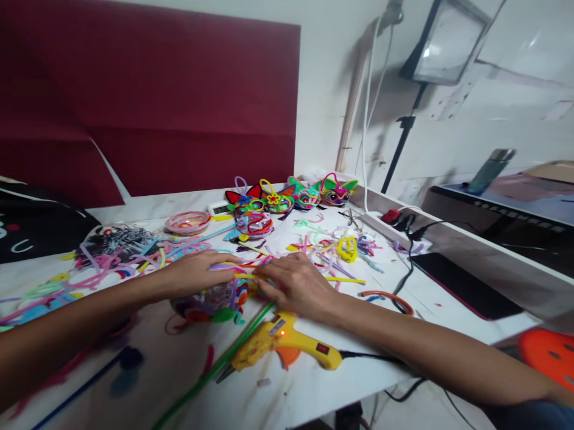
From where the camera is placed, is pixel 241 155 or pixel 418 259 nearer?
pixel 418 259

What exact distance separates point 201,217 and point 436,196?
1.092m

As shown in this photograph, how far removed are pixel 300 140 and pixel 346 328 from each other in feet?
2.078

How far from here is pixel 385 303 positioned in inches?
12.39

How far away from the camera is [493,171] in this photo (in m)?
0.746

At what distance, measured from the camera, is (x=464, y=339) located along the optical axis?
0.686ft

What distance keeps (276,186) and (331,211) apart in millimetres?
208

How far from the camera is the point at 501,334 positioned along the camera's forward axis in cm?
26.4

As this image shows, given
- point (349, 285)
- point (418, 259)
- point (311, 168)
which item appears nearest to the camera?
point (349, 285)

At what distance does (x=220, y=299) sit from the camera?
0.802ft

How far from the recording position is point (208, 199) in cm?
56.6

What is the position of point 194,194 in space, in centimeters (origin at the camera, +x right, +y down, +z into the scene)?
(-27.5, -8.1, 55.6)

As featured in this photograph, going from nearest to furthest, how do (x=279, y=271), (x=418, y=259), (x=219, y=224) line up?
(x=279, y=271) → (x=418, y=259) → (x=219, y=224)

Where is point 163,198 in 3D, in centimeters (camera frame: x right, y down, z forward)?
(-36.2, -6.6, 54.3)

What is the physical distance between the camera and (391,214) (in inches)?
18.47

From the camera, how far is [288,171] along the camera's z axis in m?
0.652

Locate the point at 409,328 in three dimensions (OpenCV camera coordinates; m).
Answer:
(0.138, 0.169, 0.206)

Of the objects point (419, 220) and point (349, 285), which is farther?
point (419, 220)

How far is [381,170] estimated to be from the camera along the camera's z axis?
77.9 cm

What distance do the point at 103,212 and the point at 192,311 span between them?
521 mm

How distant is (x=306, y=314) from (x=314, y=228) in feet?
1.043

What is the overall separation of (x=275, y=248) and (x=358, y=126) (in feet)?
1.876
